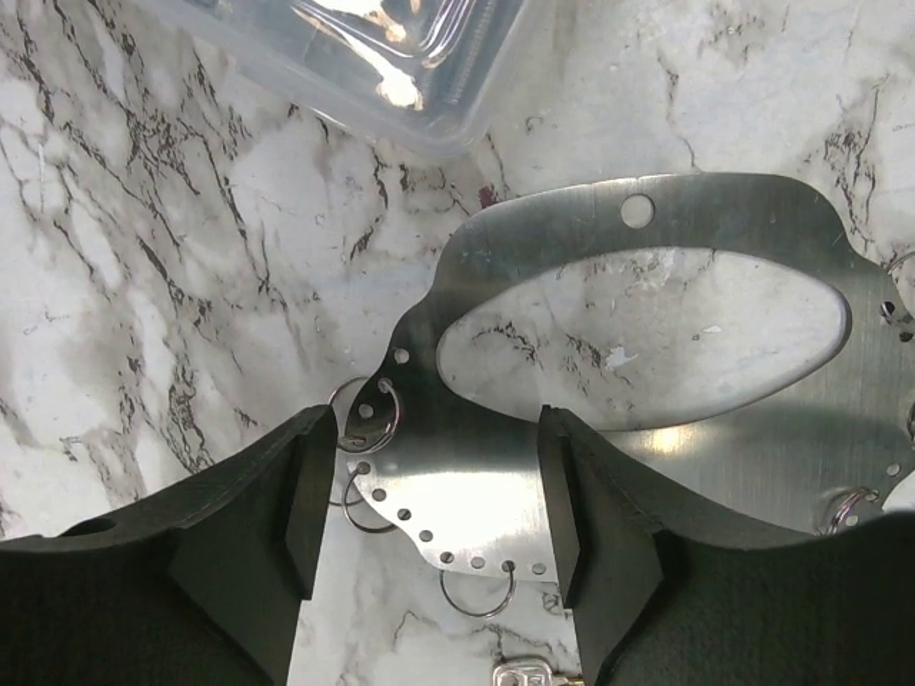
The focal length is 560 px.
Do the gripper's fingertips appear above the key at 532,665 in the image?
Yes.
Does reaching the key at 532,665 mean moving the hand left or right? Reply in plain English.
In this image, the key at 532,665 sits on the gripper's right.
